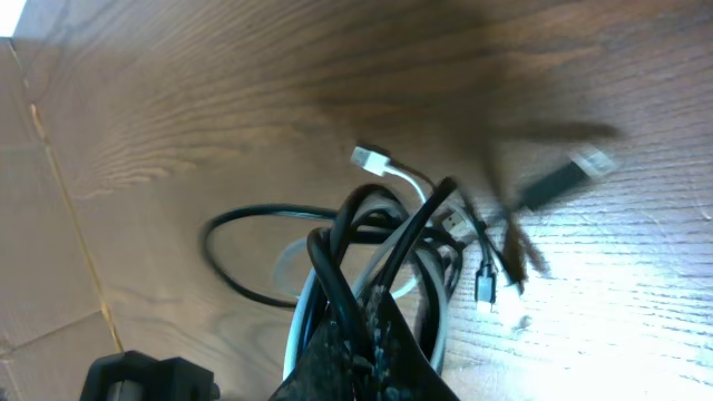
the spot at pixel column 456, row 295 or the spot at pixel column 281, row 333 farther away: the spot at pixel column 281, row 333
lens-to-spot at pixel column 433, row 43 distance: 0.21 m
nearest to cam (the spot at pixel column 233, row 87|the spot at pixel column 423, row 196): the spot at pixel column 423, row 196
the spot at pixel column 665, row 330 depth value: 0.17 m
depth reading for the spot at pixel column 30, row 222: 0.74 m
